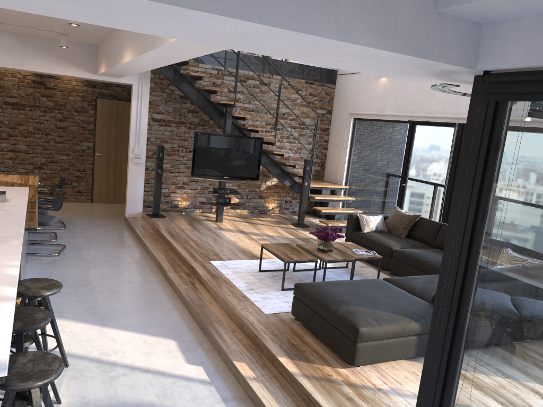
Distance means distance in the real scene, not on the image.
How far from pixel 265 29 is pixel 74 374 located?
295 cm

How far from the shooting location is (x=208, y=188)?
28.7ft

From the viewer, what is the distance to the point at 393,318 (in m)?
3.66

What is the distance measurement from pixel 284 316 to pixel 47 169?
265 inches

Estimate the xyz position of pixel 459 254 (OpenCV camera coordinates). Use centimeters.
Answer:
(87, 20, 217)

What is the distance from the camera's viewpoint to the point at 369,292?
4150 mm

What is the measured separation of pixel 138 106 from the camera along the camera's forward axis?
788 cm

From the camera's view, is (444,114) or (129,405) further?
(444,114)

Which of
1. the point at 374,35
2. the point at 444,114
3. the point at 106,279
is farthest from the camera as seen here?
the point at 444,114

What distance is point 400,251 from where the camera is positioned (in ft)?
19.6

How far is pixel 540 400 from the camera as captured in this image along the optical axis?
1858mm

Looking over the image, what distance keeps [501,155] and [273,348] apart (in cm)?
237

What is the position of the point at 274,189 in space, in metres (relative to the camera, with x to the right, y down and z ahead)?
(0.06, -0.41, 9.34)

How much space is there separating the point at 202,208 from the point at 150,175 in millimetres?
1131

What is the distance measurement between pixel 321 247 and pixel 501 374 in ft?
11.5

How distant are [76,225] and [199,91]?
298 cm

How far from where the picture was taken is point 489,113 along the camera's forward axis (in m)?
2.05

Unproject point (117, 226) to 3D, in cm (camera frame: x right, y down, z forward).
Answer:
(-258, 27, 789)

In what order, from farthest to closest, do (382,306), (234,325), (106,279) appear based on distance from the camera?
(106,279) → (234,325) → (382,306)

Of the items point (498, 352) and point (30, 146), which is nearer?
point (498, 352)

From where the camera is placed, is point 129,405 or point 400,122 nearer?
point 129,405

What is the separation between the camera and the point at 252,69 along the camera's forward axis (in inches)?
300

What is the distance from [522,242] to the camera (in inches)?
76.2
